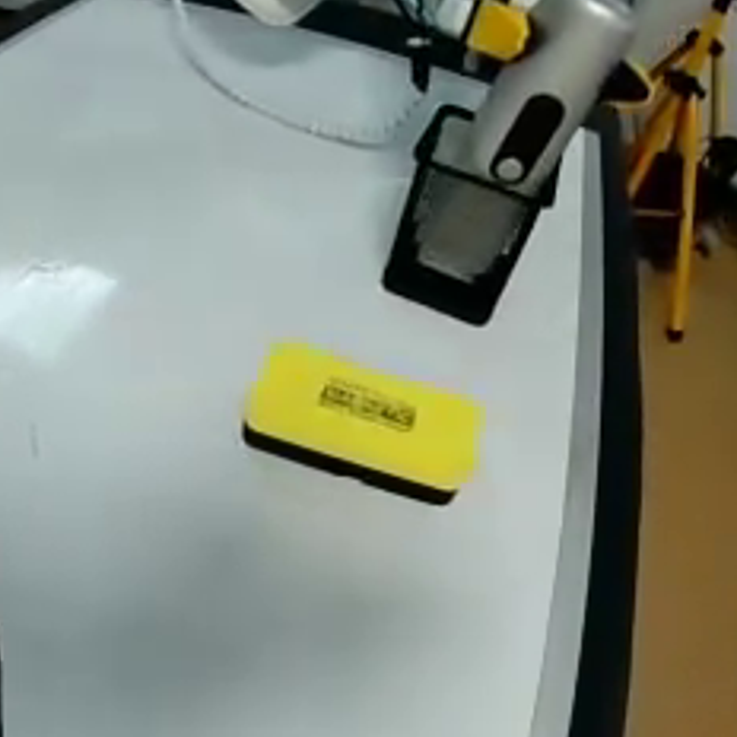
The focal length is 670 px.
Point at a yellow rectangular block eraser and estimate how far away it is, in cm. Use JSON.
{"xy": [360, 420], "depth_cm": 31.0}
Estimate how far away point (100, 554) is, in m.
0.264
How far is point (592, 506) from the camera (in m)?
0.336
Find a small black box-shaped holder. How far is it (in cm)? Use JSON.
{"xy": [462, 243], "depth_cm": 37.5}
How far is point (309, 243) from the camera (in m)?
0.428
